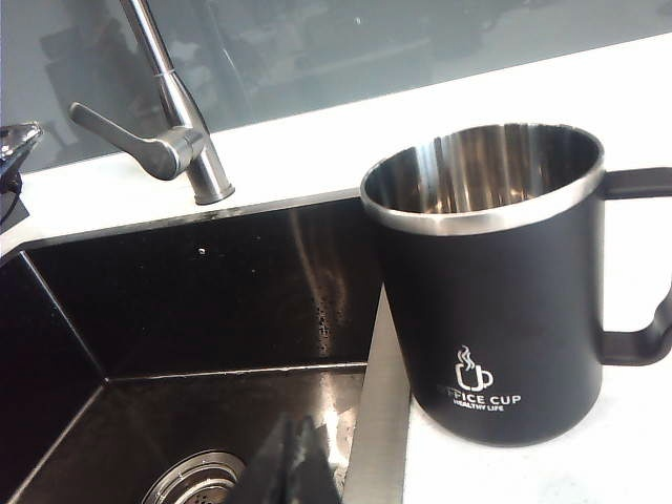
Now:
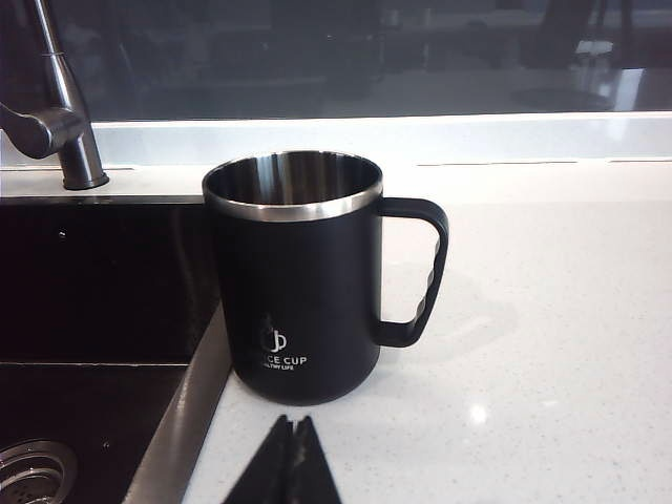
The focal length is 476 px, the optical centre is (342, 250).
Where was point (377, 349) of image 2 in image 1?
[602, 367]
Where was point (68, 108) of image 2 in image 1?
[188, 125]
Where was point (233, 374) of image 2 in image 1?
[415, 405]
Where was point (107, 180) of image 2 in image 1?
[233, 189]
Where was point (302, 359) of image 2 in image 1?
[515, 398]
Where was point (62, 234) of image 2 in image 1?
[202, 251]
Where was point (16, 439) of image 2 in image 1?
[190, 452]
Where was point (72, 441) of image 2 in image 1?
[241, 451]
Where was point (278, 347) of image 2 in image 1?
[482, 384]
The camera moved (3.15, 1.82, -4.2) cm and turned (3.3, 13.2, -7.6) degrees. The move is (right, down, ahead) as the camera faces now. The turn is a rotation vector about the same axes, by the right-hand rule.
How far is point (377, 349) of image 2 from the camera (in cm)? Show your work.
In image 1: (602, 367)
Lens distortion: small
With the camera's turn undone = (602, 367) rotated by (-3.3, -13.2, 7.6) degrees = (459, 409)
Disparity in x = 459 - 377 = 82 px
Pixels from centre = 459 - 342 = 117 px
Depth = (focal length × move right - pixels from centre × move ahead) / disparity = (476 × 3.15 - 117 × (-4.2)) / 82 = (1499.4 - (-491.4)) / 82 = 1990.8 / 82 = 24.3 cm
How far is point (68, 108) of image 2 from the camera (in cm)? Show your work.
In image 1: (188, 125)
Lens distortion: small
With the camera's turn undone = (188, 125) rotated by (-3.3, -13.2, 7.6) degrees = (77, 114)
Disparity in x = 77 - 68 = 9 px, too small to triangulate
Depth ≈ 51.3 cm
